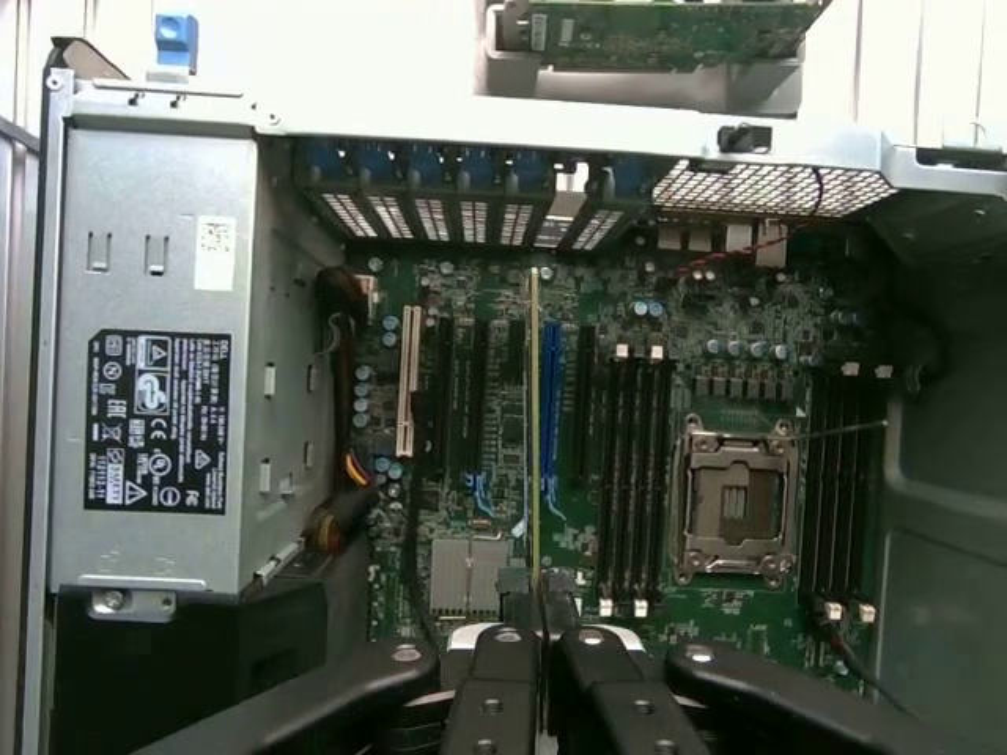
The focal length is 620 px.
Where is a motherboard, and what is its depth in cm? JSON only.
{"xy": [645, 420], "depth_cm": 36.7}
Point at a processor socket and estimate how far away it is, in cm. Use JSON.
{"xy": [735, 480], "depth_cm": 36.9}
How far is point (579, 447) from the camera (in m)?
0.364
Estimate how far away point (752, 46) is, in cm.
33.5
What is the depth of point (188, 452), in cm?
21.8
